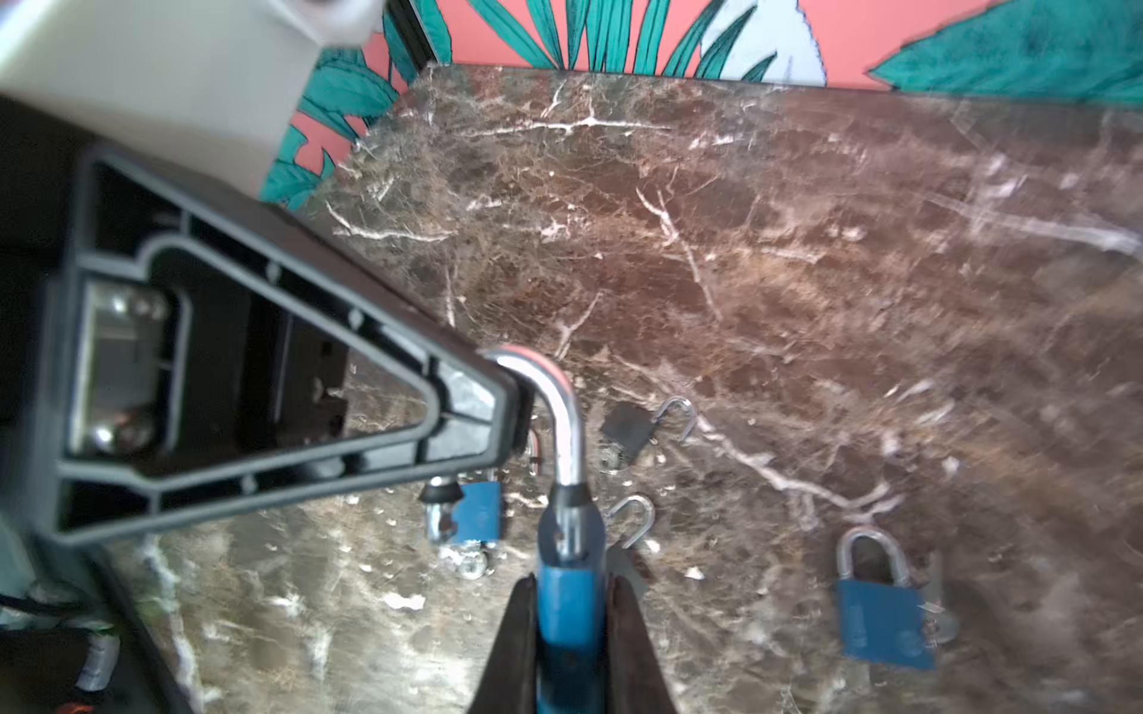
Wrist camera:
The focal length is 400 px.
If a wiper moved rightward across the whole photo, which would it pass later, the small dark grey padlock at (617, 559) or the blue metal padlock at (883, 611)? the blue metal padlock
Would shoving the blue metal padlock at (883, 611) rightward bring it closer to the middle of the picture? no
